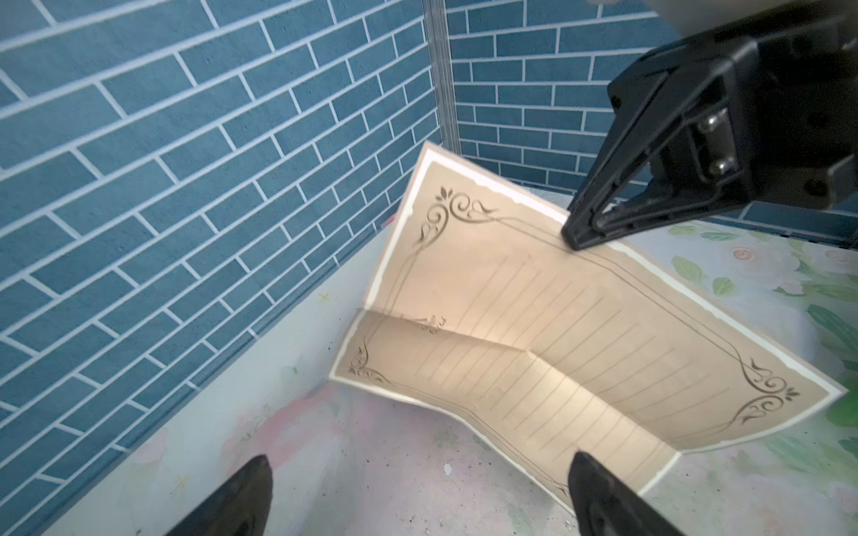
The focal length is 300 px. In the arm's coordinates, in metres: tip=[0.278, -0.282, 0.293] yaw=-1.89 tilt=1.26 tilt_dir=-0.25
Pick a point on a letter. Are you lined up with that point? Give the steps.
Letter: pixel (557, 324)
Where the gripper would land, going straight down: below the picture
Gap right in the picture ≈ 0.080 m
Gap up in the picture ≈ 0.090 m
Picture right, in the arm's axes = (cos(yaw), sin(yaw)) = (cos(-1.89), sin(-1.89)) = (-0.314, -0.949)
Picture up, in the arm's axes = (-sin(yaw), cos(yaw)) = (0.949, -0.314)
Move = gap right × picture right + gap up × picture up = 0.080 × (-0.314, -0.949) + 0.090 × (0.949, -0.314) = (0.060, -0.104) m
New position = tip + move = (0.278, -0.282) + (0.060, -0.104) = (0.338, -0.386) m
Distance to move = √(0.060² + (-0.104)²) = 0.120 m
Lined up (within 0.02 m)? 0.120 ≥ 0.02, so no
